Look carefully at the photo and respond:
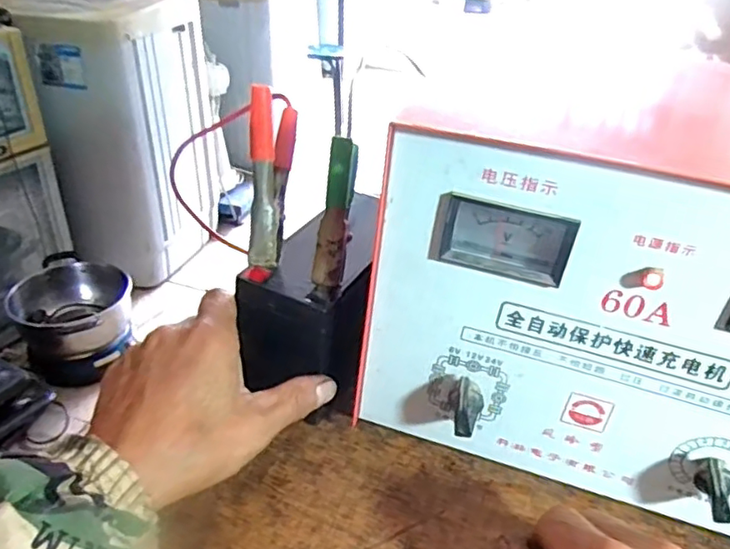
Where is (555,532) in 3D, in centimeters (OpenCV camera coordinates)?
(8.8, 11.9, 28.0)

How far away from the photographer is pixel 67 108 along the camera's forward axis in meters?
1.419

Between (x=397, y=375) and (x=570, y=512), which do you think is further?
(x=397, y=375)

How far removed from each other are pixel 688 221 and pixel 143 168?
5.146ft

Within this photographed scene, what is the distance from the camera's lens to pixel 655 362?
0.303 meters

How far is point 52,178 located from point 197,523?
4.400ft

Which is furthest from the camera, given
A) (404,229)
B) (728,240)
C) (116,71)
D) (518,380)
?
(116,71)

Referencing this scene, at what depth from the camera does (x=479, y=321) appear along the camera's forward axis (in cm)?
32.3

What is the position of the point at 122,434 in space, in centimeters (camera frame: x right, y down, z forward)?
(-11.8, 7.7, 29.2)

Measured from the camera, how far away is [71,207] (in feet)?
5.033

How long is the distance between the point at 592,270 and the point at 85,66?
1423 mm

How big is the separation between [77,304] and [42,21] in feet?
2.094

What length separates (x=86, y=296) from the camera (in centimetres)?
147.0

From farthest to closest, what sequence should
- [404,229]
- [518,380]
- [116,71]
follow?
[116,71], [518,380], [404,229]

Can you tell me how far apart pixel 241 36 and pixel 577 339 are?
1999 millimetres

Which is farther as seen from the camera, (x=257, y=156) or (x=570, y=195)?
(x=257, y=156)

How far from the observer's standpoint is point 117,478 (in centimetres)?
27.3

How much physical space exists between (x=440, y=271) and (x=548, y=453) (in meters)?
0.133

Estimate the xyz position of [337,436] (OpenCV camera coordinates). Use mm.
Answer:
(-18, 106, 393)

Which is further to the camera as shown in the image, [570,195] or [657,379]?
[657,379]

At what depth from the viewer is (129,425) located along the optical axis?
0.967 ft

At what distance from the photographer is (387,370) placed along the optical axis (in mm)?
363

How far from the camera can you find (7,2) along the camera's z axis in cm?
131.3
